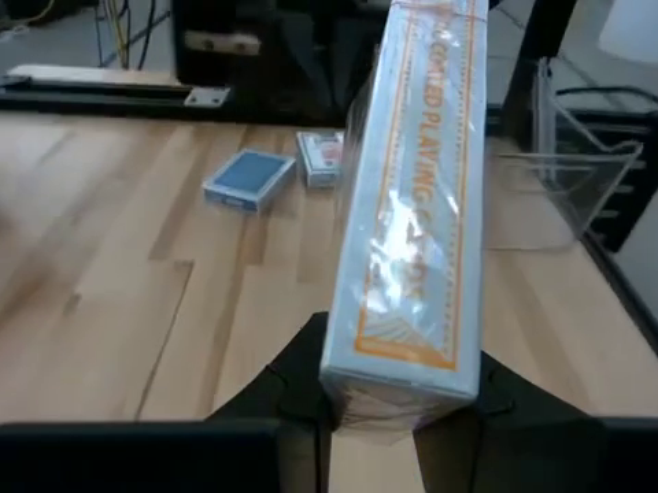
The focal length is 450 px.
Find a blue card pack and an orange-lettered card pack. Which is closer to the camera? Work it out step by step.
Blue card pack: pixel (250, 178), depth ≈ 46.0 cm
Orange-lettered card pack: pixel (413, 206), depth ≈ 7.3 cm
Depths: 7.3 < 46.0
Closer: orange-lettered card pack
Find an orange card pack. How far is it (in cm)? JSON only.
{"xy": [399, 373], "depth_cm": 6.0}
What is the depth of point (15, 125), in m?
0.561
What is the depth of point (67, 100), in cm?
59.0
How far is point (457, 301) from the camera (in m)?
0.066
